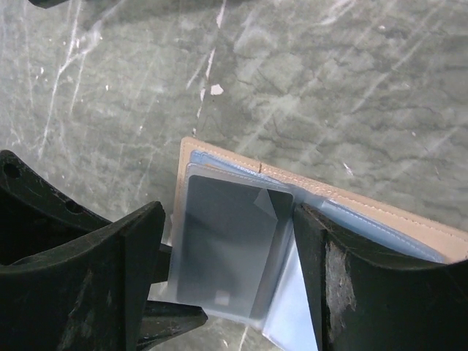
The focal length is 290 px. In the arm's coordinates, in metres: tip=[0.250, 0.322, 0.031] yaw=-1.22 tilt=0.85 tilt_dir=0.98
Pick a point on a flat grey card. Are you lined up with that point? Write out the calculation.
Flat grey card: pixel (230, 248)
Spot straight below the gripper: (237, 204)
Offset right in the image ≈ -0.005 m
Offset up in the image ≈ -0.028 m
Image right, in the arm's axes = (cos(yaw), sin(yaw)) = (cos(-1.22), sin(-1.22)) = (0.344, -0.939)
Image up, in the arm's axes = (-sin(yaw), cos(yaw)) = (0.939, 0.344)
Move = offset right × image right + offset up × image up = -0.005 × (0.344, -0.939) + (-0.028) × (0.939, 0.344) = (-0.028, -0.005) m
Goal = tip + move = (0.250, 0.322) + (-0.028, -0.005) = (0.222, 0.317) m
Distance to move = √((-0.028)² + (-0.005)²) = 0.028 m
Lined up (within 0.02 m)? 0.028 ≥ 0.02, so no
